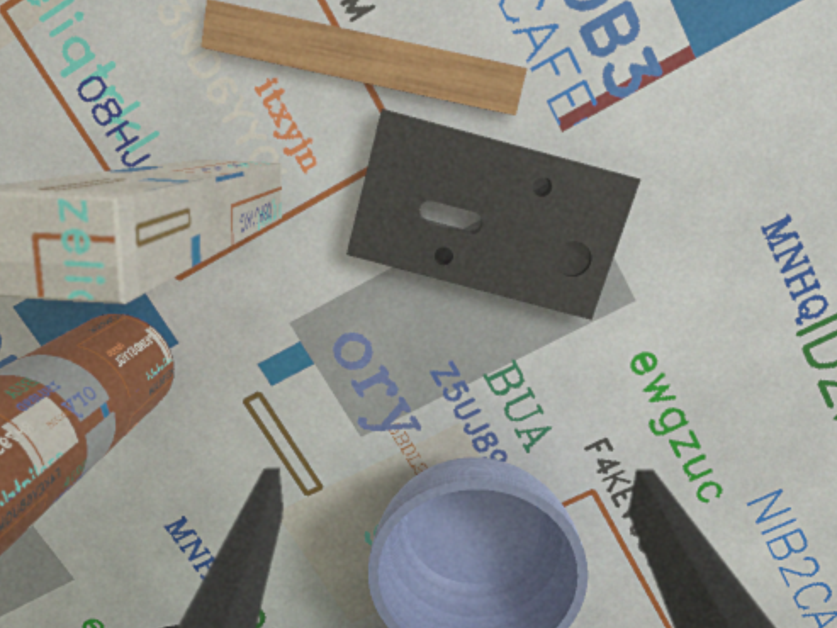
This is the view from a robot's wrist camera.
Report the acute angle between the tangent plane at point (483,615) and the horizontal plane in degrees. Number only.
69
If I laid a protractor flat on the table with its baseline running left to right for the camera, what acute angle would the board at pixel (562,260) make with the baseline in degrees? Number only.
15
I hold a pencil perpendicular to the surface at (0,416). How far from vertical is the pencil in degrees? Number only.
90
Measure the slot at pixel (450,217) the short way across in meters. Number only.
0.010
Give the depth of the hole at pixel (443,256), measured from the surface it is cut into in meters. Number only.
0.007
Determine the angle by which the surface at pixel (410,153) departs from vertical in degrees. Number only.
90
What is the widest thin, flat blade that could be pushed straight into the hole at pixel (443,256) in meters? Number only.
0.009
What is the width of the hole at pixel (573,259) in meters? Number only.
0.017
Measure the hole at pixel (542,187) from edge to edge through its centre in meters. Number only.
0.009
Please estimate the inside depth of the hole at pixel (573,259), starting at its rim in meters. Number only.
0.003
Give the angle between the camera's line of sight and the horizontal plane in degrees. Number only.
72
